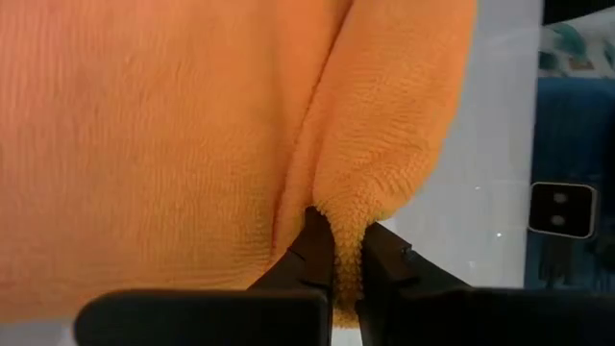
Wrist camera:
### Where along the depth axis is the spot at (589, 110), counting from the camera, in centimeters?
About 63.8 centimeters

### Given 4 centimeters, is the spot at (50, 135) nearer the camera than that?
No

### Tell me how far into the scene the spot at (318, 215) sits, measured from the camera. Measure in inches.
About 4.0 inches

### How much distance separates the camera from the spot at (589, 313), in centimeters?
About 3.5 centimeters

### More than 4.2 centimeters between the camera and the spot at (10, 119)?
Yes

